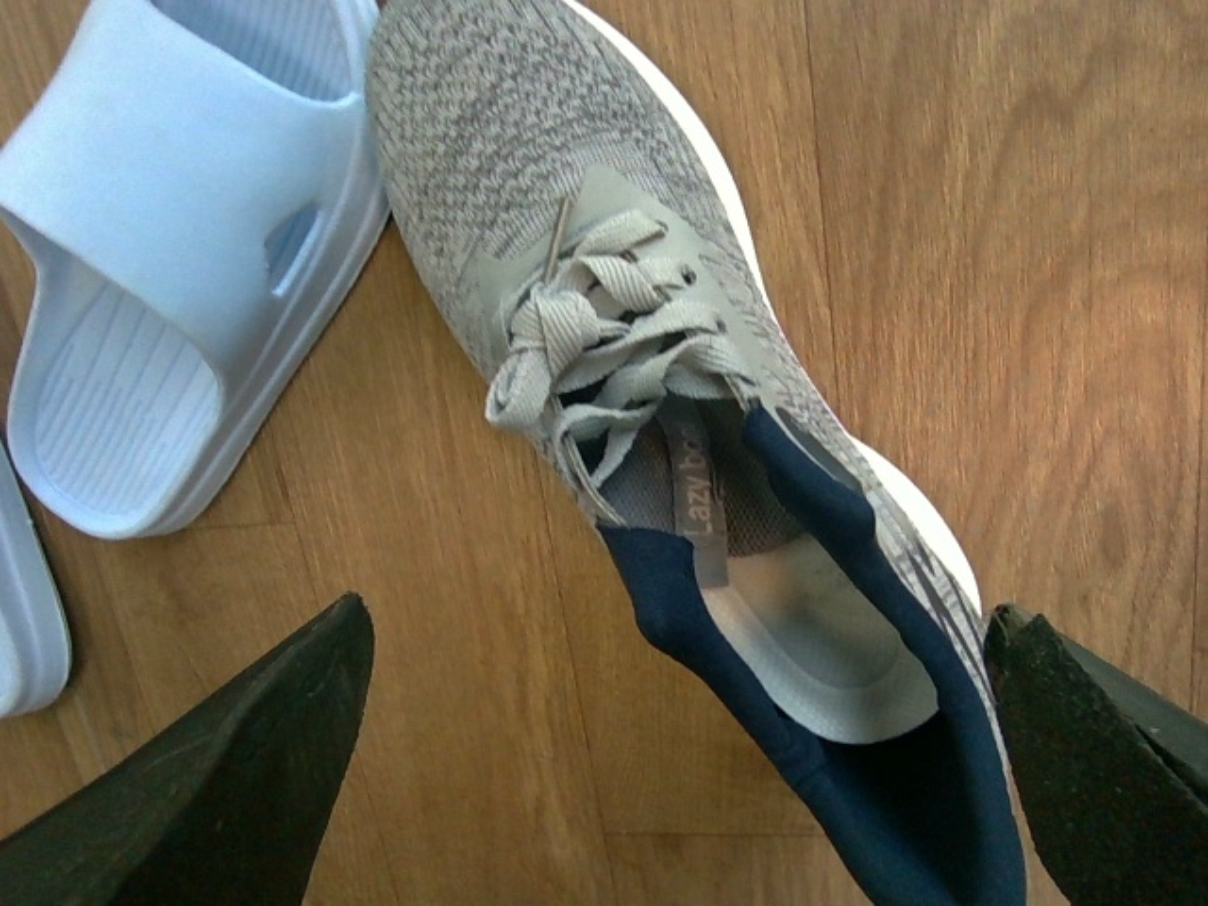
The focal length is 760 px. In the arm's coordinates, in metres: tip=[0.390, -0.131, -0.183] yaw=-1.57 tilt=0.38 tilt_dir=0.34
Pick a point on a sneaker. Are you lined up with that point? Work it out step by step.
Sneaker: pixel (569, 206)
Going straight down, the gripper lands at: (682, 471)
Gap right in the image ≈ -0.028 m
Gap up in the image ≈ 0.067 m
Image right, in the arm's axes = (cos(yaw), sin(yaw)) = (cos(-1.57), sin(-1.57)) = (0.001, -1.000)
Image up, in the arm's axes = (-sin(yaw), cos(yaw)) = (1.000, 0.001)
Move = gap right * image right + gap up * image up = -0.028 * (0.001, -1.000) + 0.067 * (1.000, 0.001) = (0.067, 0.028) m
New position = tip + move = (0.390, -0.131) + (0.067, 0.028) = (0.457, -0.103) m
Distance to move = sqrt(0.067^2 + 0.028^2) = 0.073 m
Lined up (within 0.02 m)? 0.073 >= 0.02, so no
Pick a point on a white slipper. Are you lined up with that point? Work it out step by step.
White slipper: pixel (195, 202)
Going straight down, the gripper lands at: (682, 471)
Gap right in the image ≈ -0.143 m
Gap up in the image ≈ 0.073 m
Image right, in the arm's axes = (cos(yaw), sin(yaw)) = (cos(-1.57), sin(-1.57)) = (0.001, -1.000)
Image up, in the arm's axes = (-sin(yaw), cos(yaw)) = (1.000, 0.001)
Move = gap right * image right + gap up * image up = -0.143 * (0.001, -1.000) + 0.073 * (1.000, 0.001) = (0.073, 0.143) m
New position = tip + move = (0.390, -0.131) + (0.073, 0.143) = (0.463, 0.012) m
Distance to move = sqrt(0.073^2 + 0.143^2) = 0.161 m
Lined up (within 0.02 m)? 0.161 >= 0.02, so no
